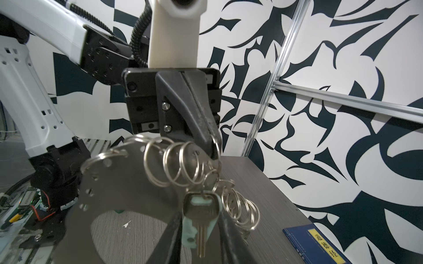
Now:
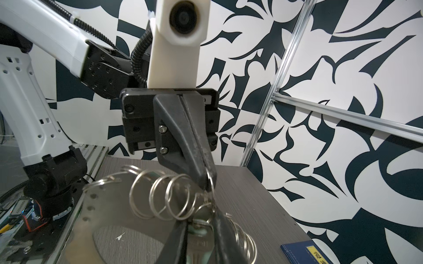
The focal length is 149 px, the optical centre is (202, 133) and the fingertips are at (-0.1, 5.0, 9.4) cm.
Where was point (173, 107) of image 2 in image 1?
[175, 82]
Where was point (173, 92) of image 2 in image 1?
[174, 69]
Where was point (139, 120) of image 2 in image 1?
[142, 99]
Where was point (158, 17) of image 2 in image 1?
out of view
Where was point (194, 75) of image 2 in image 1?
[194, 55]
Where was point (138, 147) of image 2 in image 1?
[141, 129]
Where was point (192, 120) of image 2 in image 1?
[195, 94]
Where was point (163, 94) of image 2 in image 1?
[165, 71]
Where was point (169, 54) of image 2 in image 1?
[169, 29]
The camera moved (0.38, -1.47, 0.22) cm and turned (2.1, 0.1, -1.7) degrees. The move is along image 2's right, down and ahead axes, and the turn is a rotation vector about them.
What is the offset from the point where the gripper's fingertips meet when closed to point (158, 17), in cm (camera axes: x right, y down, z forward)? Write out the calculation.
Same point in image 1: out of view, so can't triangulate
Depth by eye ≈ 9.9 cm
Right of the camera ≈ -2.9 cm
Down from the camera ≈ -7.3 cm
Offset = (right, down, depth) - fingertips = (-2.9, -7.3, 9.9) - (-0.1, 5.0, 9.4) = (-2.8, -12.3, 0.5) cm
Between the fingers? no
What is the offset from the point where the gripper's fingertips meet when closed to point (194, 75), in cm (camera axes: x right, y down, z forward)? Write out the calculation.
Same point in image 1: (194, 55)
Lens distortion: small
Without the rotation = (194, 55) rotated by (-2.1, -0.1, 1.7) degrees = (196, 62)
Parallax in y = 62 - 75 = -13 px
Pixels from centre = 62 - 133 = -71 px
Depth = (focal length × move down - pixels from centre × move ahead) / parallax = (149 × (-1.47) - (-71) × 0.22) / (-13) = (-219.03 - (-15.62)) / (-13) = -203.41 / (-13) = 15.6 cm
Right of the camera ≈ -0.8 cm
Down from the camera ≈ -5.7 cm
Offset = (right, down, depth) - fingertips = (-0.8, -5.7, 15.6) - (-0.1, 5.0, 9.4) = (-0.7, -10.7, 6.2) cm
Between the fingers? no
